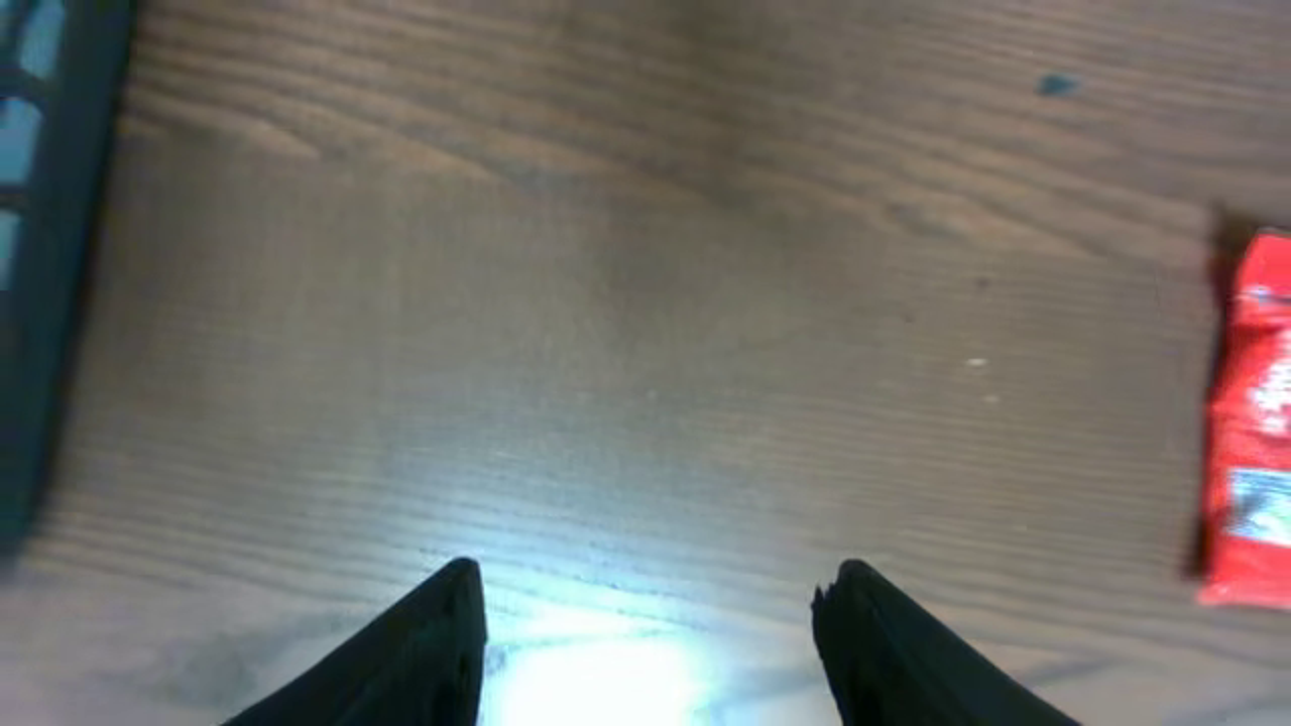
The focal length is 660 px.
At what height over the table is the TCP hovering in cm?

~18.2 cm.

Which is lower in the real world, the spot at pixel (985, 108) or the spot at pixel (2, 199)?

The spot at pixel (985, 108).

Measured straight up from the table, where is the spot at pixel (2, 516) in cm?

~1.7 cm.

